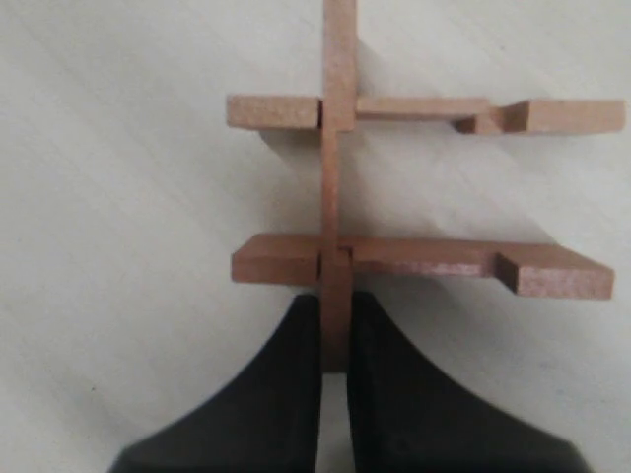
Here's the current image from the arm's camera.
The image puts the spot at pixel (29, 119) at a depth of 5 inches.
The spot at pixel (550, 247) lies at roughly 4 inches from the camera.
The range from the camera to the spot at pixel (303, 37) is 5 inches.
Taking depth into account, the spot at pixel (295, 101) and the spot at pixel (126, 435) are 4 inches apart.
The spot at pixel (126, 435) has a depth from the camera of 5 inches.
